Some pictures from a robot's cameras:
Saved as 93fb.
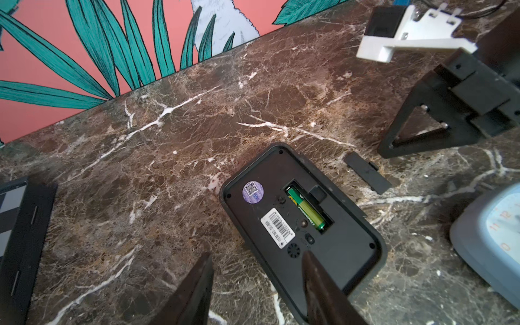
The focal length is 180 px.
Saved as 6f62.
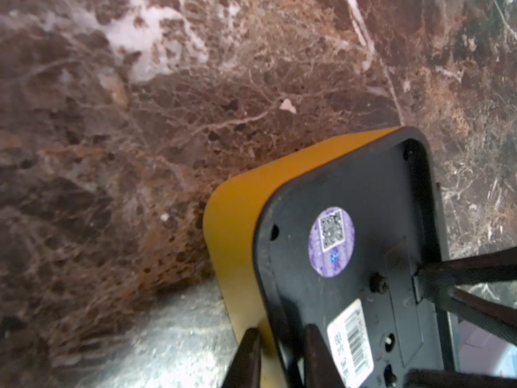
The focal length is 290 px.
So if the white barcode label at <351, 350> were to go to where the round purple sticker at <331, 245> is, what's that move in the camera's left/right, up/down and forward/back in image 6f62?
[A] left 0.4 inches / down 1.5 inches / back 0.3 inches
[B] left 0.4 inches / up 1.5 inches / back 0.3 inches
[B] left 0.4 inches / up 1.5 inches / back 0.3 inches

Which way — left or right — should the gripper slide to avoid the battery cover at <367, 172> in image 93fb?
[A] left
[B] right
[A] left

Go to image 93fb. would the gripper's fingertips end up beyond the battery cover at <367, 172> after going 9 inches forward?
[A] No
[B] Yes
[B] Yes

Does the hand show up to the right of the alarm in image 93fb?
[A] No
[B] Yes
[A] No

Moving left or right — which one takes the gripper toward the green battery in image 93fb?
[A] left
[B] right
[B] right

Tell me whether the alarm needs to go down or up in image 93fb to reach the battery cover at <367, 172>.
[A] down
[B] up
[B] up

